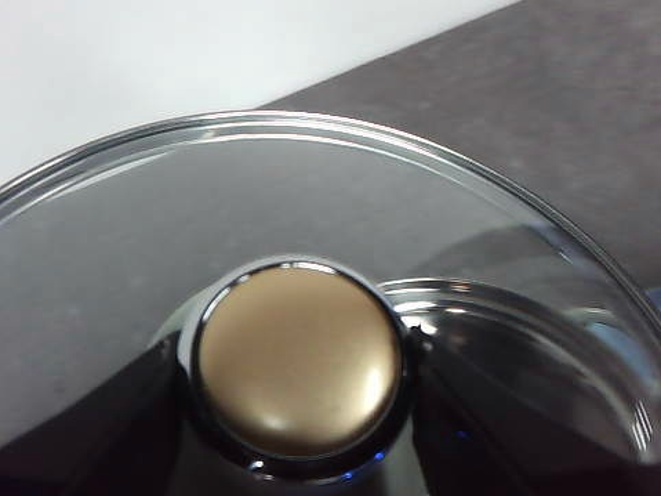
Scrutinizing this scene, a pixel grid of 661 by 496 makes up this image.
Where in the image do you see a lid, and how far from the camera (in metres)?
(94, 264), 0.182 metres

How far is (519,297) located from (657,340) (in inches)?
1.41

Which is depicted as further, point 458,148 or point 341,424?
point 458,148

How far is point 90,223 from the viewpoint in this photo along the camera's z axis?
184mm

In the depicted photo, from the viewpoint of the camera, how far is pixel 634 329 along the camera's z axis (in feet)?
0.58

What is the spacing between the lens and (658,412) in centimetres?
17.0

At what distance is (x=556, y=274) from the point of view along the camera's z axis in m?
0.18

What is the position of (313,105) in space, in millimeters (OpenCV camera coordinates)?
(-22, -191, 831)

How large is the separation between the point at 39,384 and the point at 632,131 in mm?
703

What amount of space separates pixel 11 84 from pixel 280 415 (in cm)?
67.0

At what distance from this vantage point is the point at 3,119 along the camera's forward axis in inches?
26.30

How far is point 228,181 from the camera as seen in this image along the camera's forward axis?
19.3 cm

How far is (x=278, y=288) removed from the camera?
0.12 meters

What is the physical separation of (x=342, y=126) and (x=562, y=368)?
0.10 meters

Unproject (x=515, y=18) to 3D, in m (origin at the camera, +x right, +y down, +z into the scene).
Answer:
(0.269, -0.335, 0.920)

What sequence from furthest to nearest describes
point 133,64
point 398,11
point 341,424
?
point 398,11
point 133,64
point 341,424

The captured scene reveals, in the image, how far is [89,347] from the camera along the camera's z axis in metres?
0.18

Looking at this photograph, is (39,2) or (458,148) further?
(458,148)
